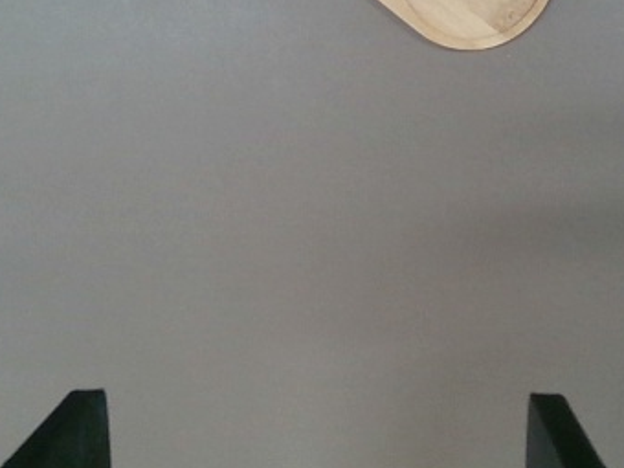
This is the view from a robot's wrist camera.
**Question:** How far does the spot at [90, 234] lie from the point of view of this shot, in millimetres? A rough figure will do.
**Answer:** About 654 millimetres from the camera.

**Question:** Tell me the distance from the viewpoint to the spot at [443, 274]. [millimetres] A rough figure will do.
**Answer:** Looks like 631 millimetres.

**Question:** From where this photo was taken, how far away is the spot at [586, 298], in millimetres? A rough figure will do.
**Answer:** About 624 millimetres.

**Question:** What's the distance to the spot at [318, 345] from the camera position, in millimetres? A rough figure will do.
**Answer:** Roughly 661 millimetres from the viewpoint.

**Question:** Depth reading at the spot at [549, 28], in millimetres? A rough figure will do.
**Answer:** About 565 millimetres from the camera.

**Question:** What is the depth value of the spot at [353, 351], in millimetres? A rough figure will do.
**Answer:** Maybe 659 millimetres.

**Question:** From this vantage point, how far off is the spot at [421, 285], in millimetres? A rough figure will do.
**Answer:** Maybe 636 millimetres.

